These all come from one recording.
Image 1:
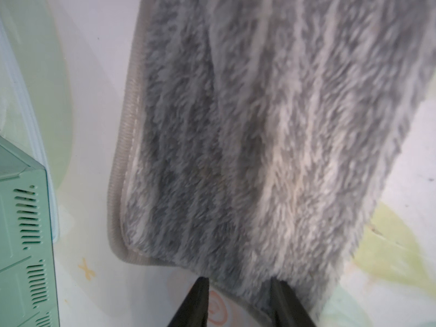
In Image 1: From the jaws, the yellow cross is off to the left as seen in the photo.
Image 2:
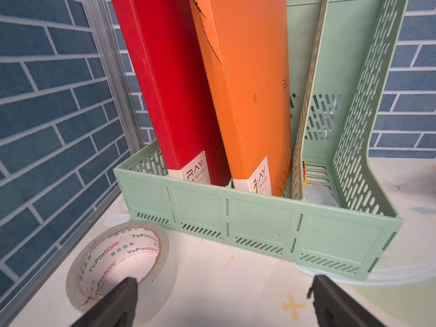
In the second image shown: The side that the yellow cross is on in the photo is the right.
